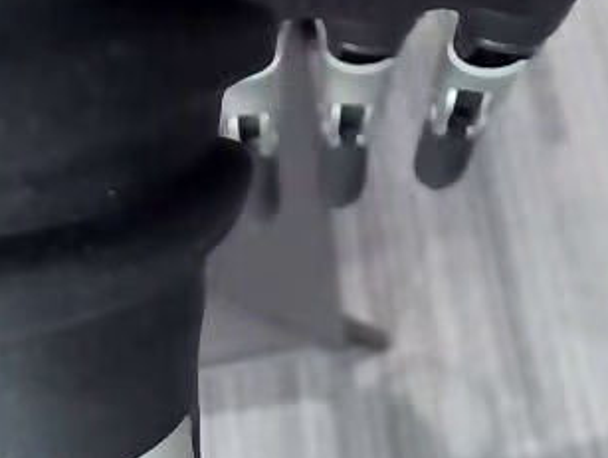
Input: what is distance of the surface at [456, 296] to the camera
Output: 634 mm
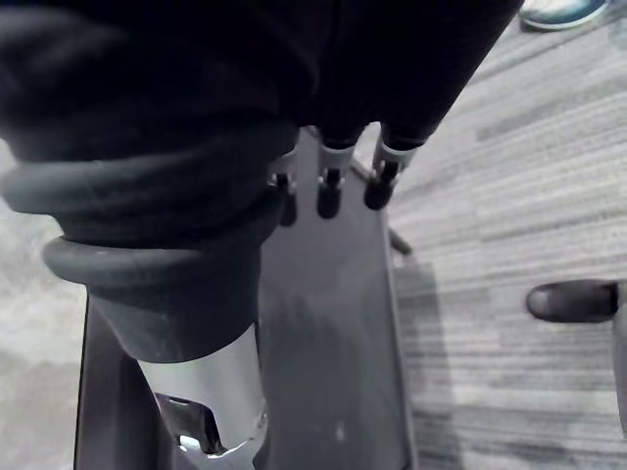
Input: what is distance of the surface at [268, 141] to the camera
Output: 65 mm
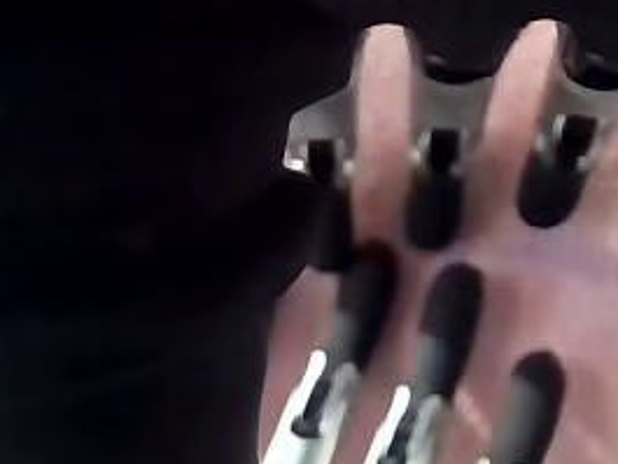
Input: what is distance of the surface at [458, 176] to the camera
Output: 171 mm
